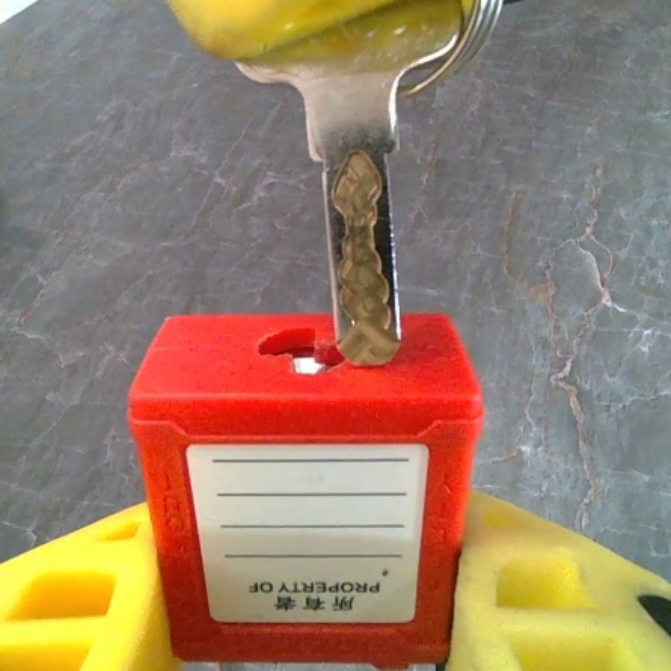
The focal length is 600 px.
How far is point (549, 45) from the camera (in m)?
0.380
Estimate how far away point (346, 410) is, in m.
0.064
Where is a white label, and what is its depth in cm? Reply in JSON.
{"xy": [309, 528], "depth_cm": 7.0}
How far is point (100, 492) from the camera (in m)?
0.248
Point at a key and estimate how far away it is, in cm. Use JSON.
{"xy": [347, 71], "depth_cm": 6.2}
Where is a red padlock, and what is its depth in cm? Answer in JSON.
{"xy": [306, 474], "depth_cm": 6.7}
